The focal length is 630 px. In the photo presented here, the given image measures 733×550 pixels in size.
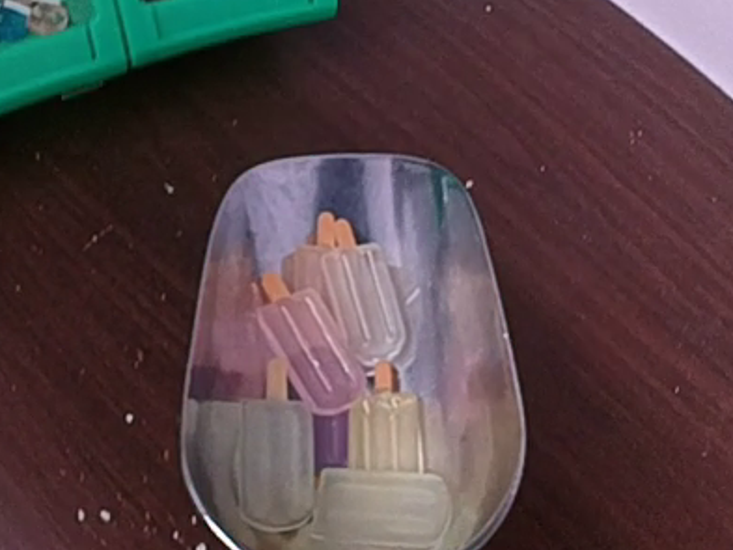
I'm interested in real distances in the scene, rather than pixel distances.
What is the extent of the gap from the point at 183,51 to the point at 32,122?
0.10 metres

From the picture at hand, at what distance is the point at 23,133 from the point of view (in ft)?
0.99

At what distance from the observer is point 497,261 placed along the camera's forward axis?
0.32 meters

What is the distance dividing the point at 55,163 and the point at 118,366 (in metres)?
0.12

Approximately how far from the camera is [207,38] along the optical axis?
0.30 metres

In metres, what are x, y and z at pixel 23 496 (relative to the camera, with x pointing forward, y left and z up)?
(0.216, 0.136, -0.088)

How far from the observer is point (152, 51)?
282 millimetres

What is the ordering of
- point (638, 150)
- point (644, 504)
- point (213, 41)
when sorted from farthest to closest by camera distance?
point (638, 150) > point (213, 41) > point (644, 504)

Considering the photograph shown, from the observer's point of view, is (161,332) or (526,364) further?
(526,364)

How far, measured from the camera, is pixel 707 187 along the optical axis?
398mm

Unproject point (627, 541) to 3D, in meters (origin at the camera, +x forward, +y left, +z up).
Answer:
(0.261, -0.123, -0.124)

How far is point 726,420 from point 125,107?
37.3 cm

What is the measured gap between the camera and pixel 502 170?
356 mm

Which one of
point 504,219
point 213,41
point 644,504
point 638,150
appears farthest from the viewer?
point 638,150

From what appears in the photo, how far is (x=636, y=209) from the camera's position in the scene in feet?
1.21

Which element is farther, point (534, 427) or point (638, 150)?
point (638, 150)

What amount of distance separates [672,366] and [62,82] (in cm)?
34.3

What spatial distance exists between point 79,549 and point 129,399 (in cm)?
6.6

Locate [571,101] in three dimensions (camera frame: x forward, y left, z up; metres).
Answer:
(0.406, -0.140, 0.118)

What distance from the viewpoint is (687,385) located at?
0.31 metres

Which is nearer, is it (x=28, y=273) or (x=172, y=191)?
(x=28, y=273)

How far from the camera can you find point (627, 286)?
13.19 inches

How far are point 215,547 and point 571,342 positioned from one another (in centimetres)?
19.6
